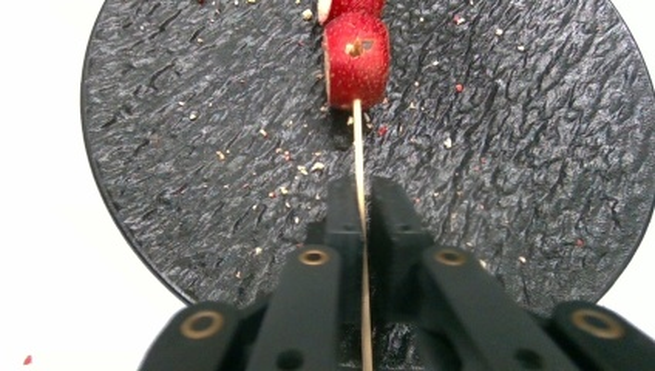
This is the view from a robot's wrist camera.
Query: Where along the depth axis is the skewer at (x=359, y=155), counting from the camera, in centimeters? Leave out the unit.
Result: 12.2
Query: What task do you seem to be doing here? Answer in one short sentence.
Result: I seem to be handling a skewer with pieces of red food on it.
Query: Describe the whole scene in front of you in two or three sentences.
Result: A round, dark plate with a rough, slate-like texture sits on a white surface, with small pale and red crumbs scattered over it. A thin wooden stick runs from between my black gripper fingers up to shiny red pieces of food at the top of the view. A small red speck also lies on the white surface at the lower left.
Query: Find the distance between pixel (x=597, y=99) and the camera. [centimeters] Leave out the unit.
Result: 13.1
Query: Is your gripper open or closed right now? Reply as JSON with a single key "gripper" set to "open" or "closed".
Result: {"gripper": "closed"}
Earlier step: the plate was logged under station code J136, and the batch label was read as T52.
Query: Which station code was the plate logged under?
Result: Station code J136
